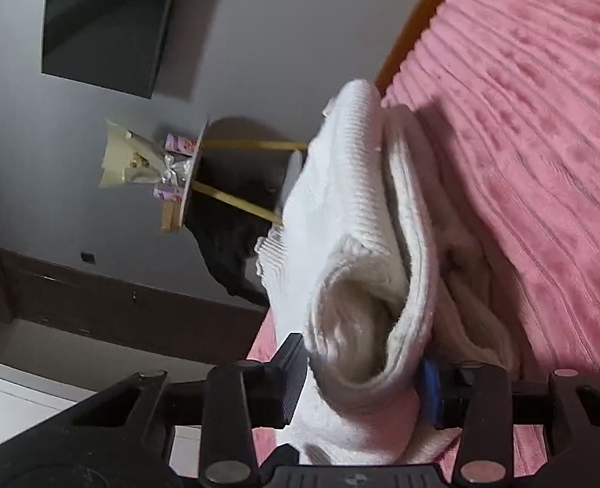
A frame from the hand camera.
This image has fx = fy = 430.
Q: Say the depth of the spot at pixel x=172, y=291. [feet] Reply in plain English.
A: Approximately 9.0 feet.
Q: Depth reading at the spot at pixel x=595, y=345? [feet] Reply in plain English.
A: Maybe 0.3 feet.
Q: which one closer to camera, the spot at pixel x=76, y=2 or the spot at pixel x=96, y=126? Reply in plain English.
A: It looks like the spot at pixel x=76, y=2 is nearer.
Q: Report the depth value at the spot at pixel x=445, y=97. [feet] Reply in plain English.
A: The camera is 0.8 feet from the spot at pixel x=445, y=97.
